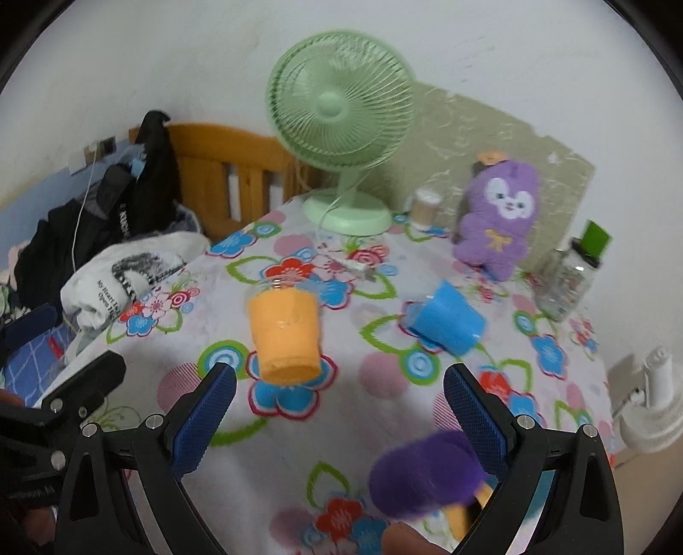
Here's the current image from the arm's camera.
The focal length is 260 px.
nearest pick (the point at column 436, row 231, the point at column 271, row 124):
point at column 271, row 124
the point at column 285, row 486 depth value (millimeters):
163
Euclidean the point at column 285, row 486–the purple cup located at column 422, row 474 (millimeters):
112
